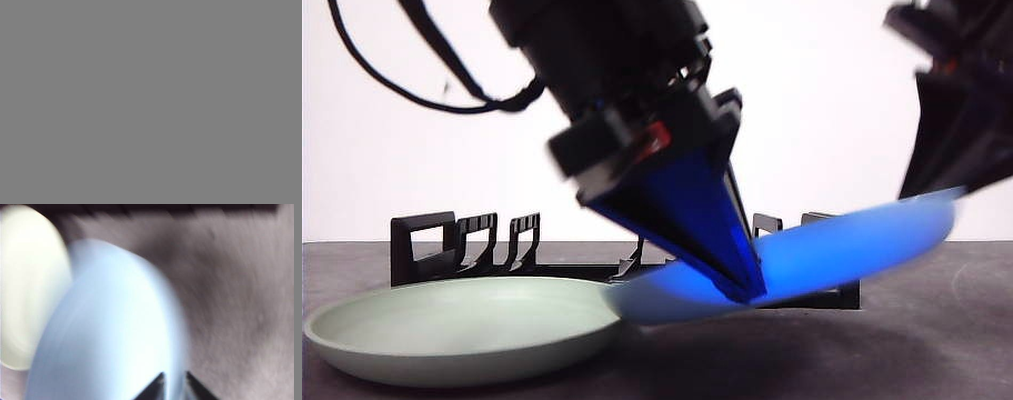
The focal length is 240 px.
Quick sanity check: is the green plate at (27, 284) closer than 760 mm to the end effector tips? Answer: Yes.
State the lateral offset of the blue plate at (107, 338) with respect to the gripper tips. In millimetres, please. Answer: 59 mm to the left.
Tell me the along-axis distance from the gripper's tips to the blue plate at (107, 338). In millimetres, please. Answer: About 87 mm.
